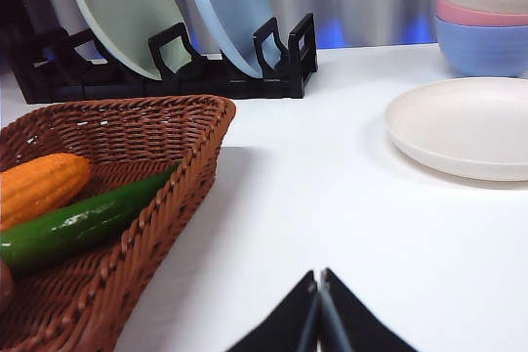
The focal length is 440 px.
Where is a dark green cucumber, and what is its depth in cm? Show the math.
Location: (37, 243)
Endpoints: (85, 201), (100, 242)
Size in the image = √((100 - 85)² + (242 - 201)²) = 44 px
Real size ≈ 3.0 cm
Depth = focal length × real size / size in the image = 440 × 3.0 / 44 = 30.0 cm
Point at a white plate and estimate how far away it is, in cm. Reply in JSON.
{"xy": [482, 128], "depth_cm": 44.3}
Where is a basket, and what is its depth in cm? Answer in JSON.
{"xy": [63, 319], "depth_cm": 19.1}
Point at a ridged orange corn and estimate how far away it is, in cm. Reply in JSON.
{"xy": [44, 183], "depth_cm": 32.2}
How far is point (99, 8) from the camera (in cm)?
54.7
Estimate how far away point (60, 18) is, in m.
0.78
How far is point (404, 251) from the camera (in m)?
0.30
